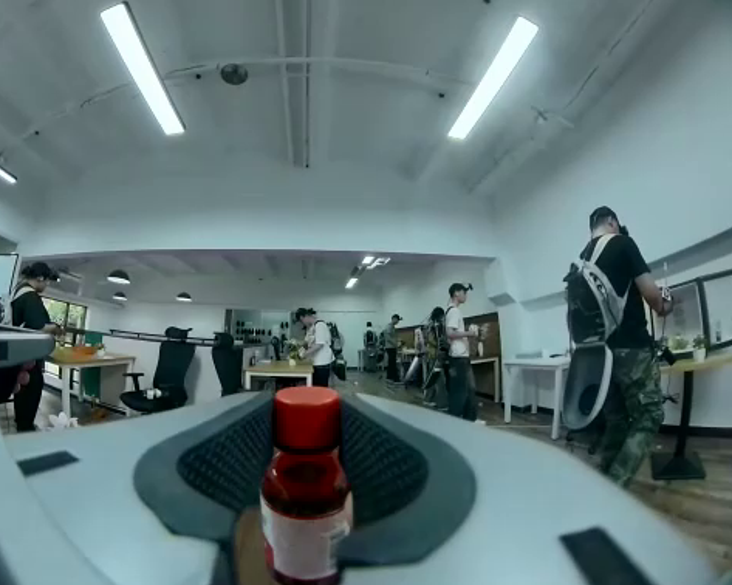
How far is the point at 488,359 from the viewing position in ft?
11.858

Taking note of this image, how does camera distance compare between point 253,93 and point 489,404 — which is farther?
point 489,404

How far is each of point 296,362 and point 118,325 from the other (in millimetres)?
5071

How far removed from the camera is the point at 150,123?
1.645 metres

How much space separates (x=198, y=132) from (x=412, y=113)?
2586 millimetres

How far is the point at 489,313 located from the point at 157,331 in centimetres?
703.5

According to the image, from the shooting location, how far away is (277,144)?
99.86 inches

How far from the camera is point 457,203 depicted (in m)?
3.269

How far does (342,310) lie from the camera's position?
556.9 centimetres

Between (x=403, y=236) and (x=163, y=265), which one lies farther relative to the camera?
(x=163, y=265)

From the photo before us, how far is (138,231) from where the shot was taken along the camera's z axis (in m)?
2.097

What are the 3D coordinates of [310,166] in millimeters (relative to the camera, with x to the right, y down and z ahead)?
(-693, -1700, 2823)

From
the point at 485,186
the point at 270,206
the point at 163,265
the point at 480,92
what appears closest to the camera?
the point at 480,92

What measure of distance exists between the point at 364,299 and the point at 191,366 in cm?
417.7

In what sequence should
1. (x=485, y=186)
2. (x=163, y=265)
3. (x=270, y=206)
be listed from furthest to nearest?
(x=163, y=265)
(x=485, y=186)
(x=270, y=206)

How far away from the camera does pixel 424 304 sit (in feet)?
18.444

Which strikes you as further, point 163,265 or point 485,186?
point 163,265

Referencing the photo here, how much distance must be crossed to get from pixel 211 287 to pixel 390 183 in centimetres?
457.3

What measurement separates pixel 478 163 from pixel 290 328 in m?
4.876

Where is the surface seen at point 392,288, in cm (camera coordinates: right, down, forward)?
(65.1, -9.3, 585.1)

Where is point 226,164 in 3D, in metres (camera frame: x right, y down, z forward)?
(-1.822, -1.756, 2.532)

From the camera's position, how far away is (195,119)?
1.845m

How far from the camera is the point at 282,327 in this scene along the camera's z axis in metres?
5.232
